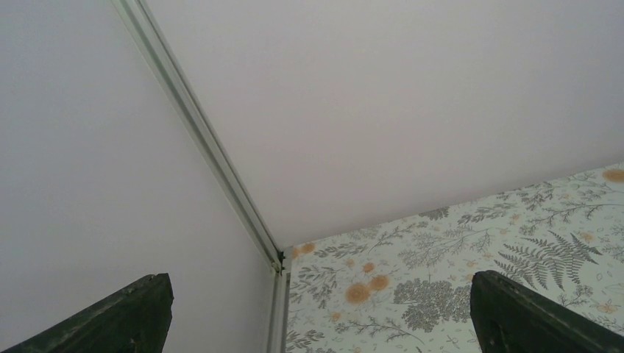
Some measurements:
I'd like the distance from the camera to the surface at (8,130). I need it in centimetres. A rough figure will do. Just the number.
25
Calculate the distance from the surface at (417,123) to the surface at (8,130). I need it in centimetres. A rough figure will do. Just the number.
52
Straight-line distance, the surface at (65,196) to the surface at (217,251)? I need it in centimetres. A rough figure will do. Just the number.
25
So is the surface at (65,196) further from the camera than 13 cm, would you say? Write 1 for yes and 0 for no.
1
Which one's nearer, the surface at (558,307) or the surface at (217,251)?
surface at (558,307)
